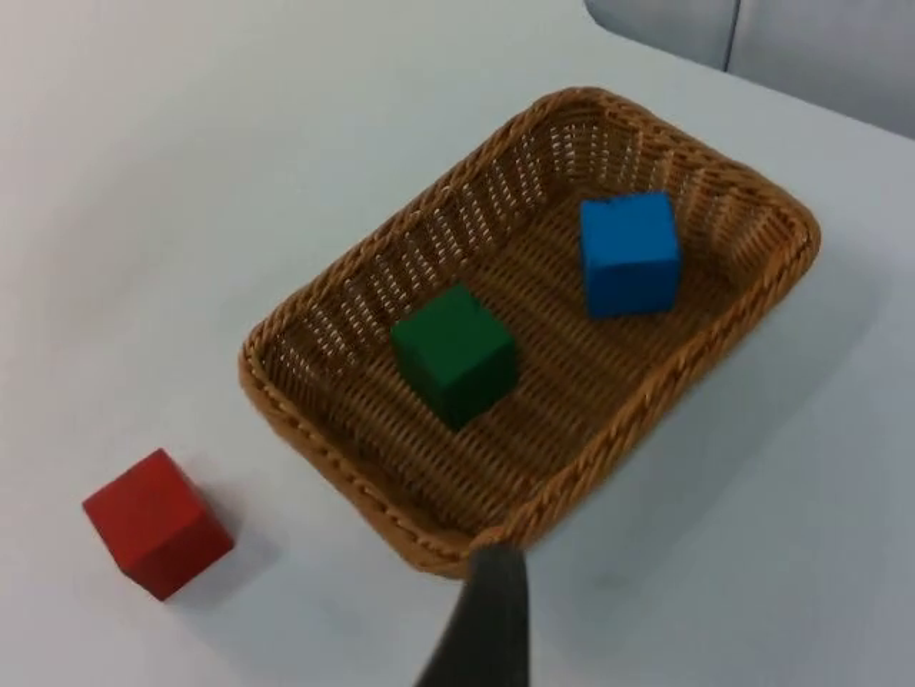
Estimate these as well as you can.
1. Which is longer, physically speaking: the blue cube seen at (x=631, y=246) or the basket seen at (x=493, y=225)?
the basket
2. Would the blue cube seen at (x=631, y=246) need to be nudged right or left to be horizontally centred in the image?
left
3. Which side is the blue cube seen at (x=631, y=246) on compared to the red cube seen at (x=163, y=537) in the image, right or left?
right
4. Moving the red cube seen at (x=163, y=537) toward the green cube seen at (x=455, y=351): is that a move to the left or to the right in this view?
right
